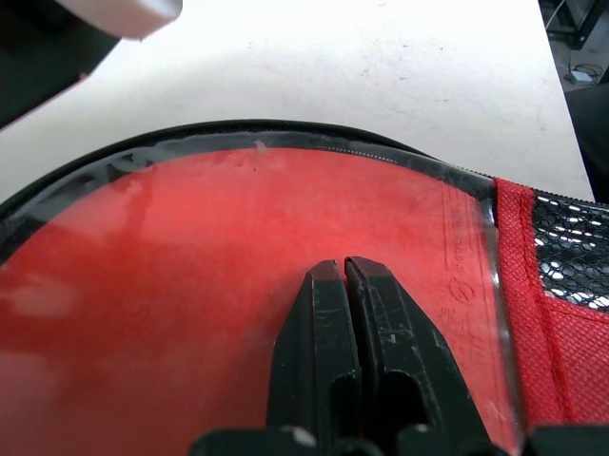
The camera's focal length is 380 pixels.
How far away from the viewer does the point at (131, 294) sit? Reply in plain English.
About 0.106 m from the camera.
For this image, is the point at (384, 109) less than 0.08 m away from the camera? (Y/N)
N.
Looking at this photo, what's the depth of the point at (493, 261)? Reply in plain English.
Around 0.112 m.
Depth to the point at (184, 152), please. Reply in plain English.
I'd say 0.138 m.
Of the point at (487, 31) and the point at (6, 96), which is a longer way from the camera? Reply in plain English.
I think the point at (487, 31).
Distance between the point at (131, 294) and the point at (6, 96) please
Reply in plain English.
I get 0.056 m.
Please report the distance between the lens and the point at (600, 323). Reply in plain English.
About 0.099 m from the camera.
